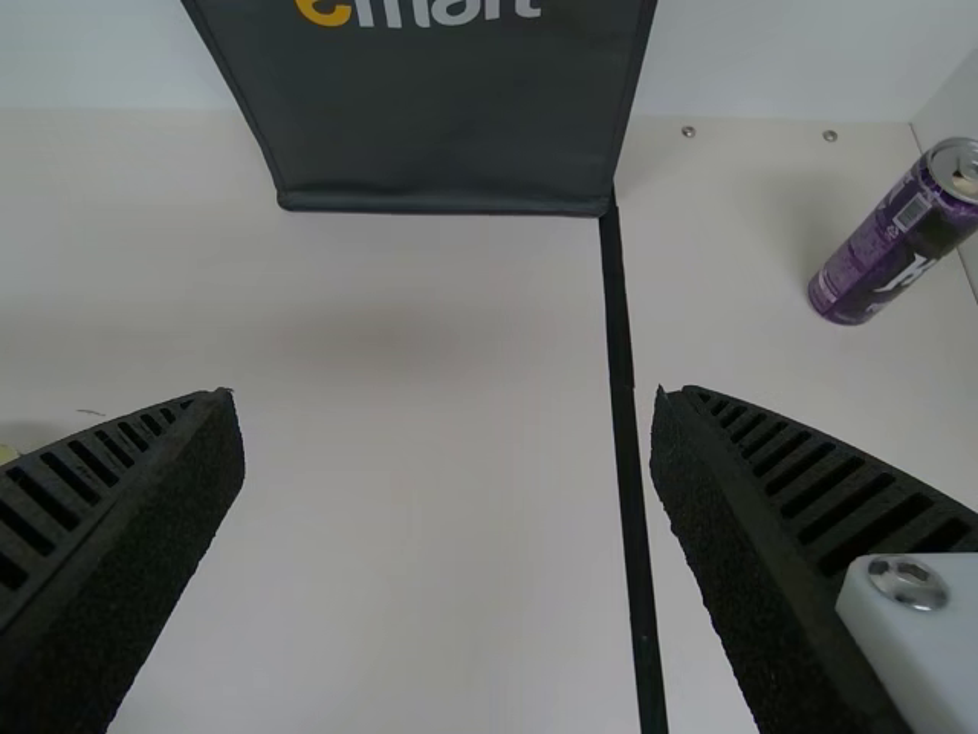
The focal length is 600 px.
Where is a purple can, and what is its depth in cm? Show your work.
Position in the image: (894, 246)
Edges: (876, 205), (934, 263)
Size in pixels = √((934 - 876)² + (263 - 205)²) = 82 px
Actual size ≈ 5.6 cm
Depth = focal length · actual size / size in pixels = 600 · 5.6 / 82 = 41.0 cm
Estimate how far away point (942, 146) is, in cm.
37.9
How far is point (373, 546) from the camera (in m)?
0.42
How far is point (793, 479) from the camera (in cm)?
8.5
